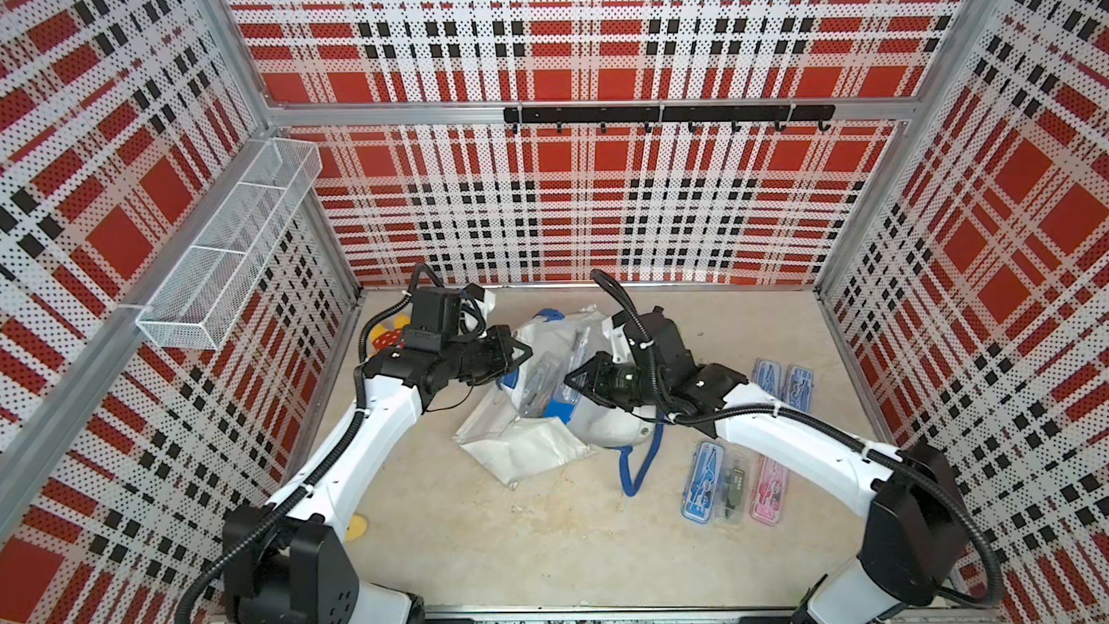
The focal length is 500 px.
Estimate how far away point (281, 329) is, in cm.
98.3
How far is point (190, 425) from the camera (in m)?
0.745
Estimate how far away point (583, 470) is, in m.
0.932
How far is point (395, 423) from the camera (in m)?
0.536
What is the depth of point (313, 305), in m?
1.115
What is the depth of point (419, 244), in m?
1.190
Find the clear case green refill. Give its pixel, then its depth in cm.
(730, 497), 88.2 cm
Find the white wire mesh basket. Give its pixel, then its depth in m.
(198, 306), 0.694 m
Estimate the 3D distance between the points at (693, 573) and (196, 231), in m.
0.926
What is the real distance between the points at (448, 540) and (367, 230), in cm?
70.8
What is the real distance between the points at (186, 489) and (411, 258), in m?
0.671
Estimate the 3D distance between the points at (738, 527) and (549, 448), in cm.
36.5
